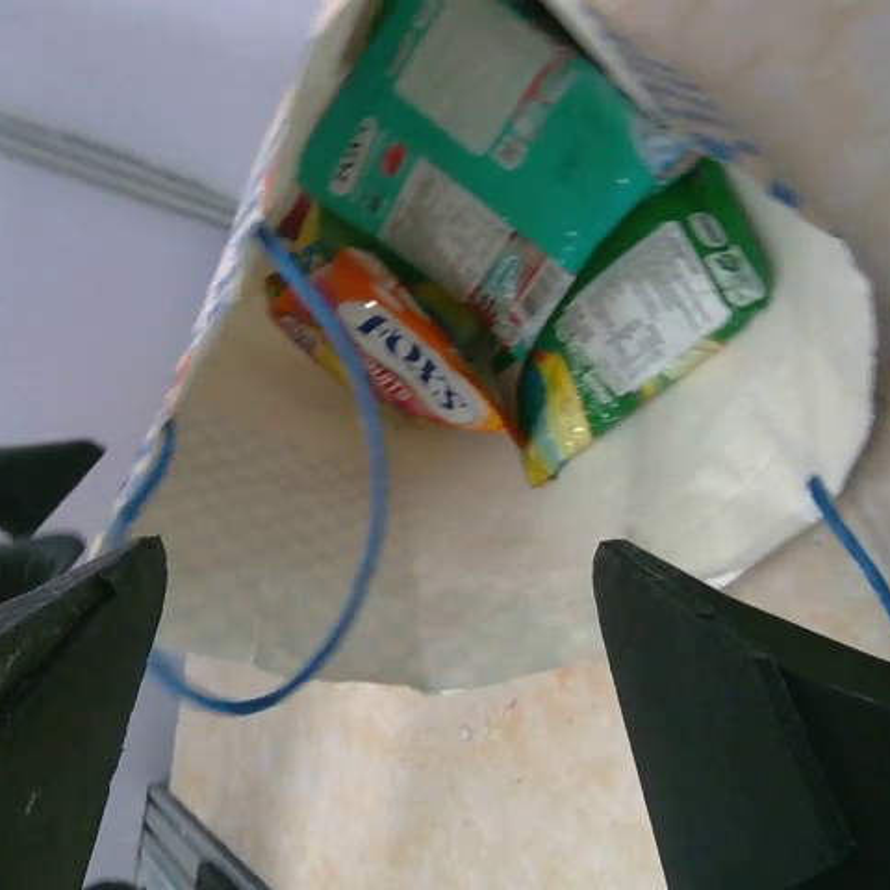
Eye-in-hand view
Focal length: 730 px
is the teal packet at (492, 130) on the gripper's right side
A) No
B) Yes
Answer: B) Yes
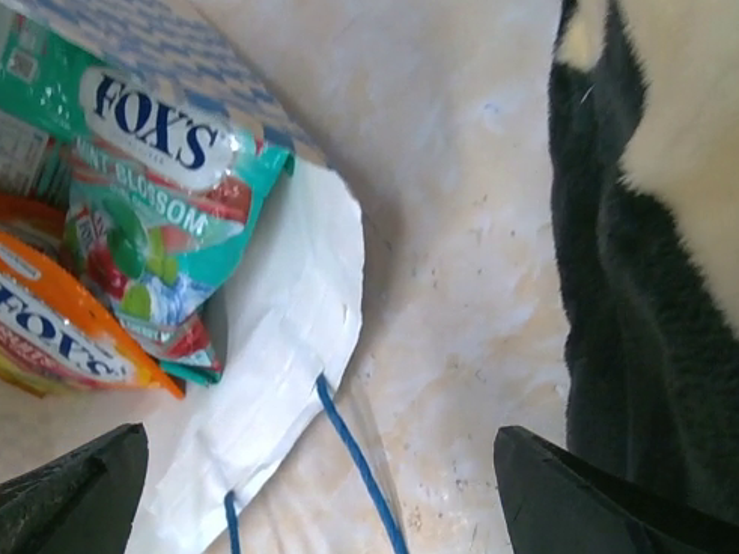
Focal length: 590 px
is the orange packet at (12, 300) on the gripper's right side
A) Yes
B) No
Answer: B) No
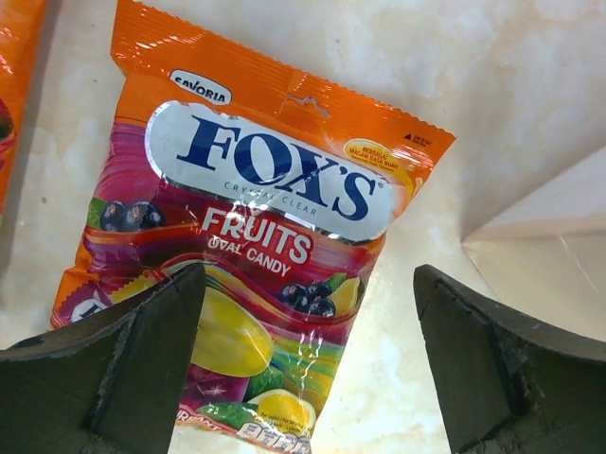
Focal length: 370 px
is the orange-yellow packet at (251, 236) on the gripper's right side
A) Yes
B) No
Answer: B) No
